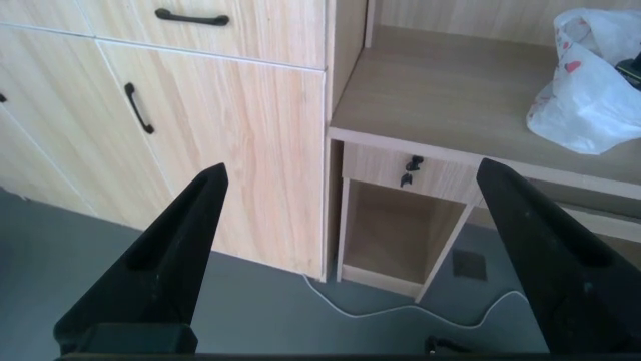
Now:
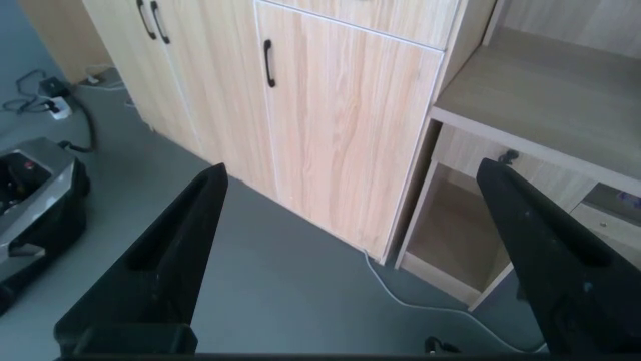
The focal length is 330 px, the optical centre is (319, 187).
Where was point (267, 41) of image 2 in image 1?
[128, 85]
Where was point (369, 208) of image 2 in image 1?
[294, 234]
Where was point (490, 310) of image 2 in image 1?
[433, 296]
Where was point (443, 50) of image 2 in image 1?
[323, 70]
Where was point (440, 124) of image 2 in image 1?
[341, 143]
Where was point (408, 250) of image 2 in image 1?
[345, 263]
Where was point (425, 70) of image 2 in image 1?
[310, 92]
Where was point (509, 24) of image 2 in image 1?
[385, 21]
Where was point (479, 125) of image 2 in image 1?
[379, 138]
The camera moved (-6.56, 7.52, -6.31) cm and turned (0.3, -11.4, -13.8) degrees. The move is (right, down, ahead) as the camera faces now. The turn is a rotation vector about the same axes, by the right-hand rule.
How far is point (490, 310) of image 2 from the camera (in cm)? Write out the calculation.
Same point in image 1: (433, 296)
Lens distortion: small
Without the rotation = (433, 296) rotated by (-0.3, 11.4, 13.8) degrees = (479, 342)
Shift in y = 342 − 310 = 32 px
Pixels from centre = 342 − 187 = 155 px
Depth = (focal length × move down − pixels from centre × move ahead) ÷ shift = (330 × 7.52 − 155 × (-6.31)) ÷ 32 = (2481.6 − (-978.05)) ÷ 32 = 3459.65 ÷ 32 = 108.1 cm
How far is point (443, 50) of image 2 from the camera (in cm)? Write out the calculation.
Same point in image 1: (323, 70)
Lens distortion: small
Without the rotation = (323, 70) rotated by (-0.3, 11.4, 13.8) degrees = (418, 81)
Shift in y = 81 − 50 = 31 px
Pixels from centre = 81 − 187 = -106 px
Depth = (focal length × move down − pixels from centre × move ahead) ÷ shift = (330 × 7.52 − (-106) × (-6.31)) ÷ 31 = (2481.6 − 668.86) ÷ 31 = 1812.74 ÷ 31 = 58.5 cm
